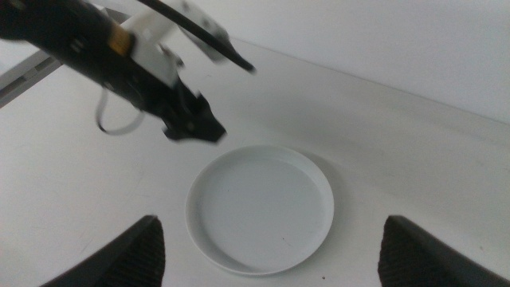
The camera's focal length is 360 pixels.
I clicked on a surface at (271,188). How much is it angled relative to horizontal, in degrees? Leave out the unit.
1

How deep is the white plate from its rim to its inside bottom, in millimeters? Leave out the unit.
12

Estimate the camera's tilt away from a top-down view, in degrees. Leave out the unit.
40

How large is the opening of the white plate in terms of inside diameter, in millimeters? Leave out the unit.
180

